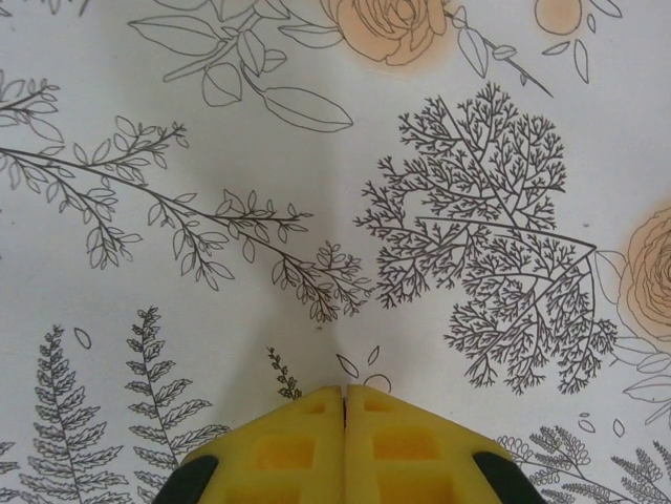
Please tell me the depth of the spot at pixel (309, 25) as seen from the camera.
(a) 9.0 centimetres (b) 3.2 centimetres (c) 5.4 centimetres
a
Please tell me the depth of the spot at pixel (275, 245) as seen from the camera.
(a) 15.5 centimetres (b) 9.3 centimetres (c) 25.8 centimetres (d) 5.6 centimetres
b
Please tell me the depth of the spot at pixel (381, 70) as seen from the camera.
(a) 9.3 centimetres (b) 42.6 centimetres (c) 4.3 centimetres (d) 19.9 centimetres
a
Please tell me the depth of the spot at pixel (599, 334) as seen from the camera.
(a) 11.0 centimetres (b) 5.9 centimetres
a
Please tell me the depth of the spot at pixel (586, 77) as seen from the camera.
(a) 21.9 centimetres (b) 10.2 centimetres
b
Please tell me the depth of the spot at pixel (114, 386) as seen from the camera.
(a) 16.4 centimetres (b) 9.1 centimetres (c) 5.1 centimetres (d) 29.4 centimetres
b
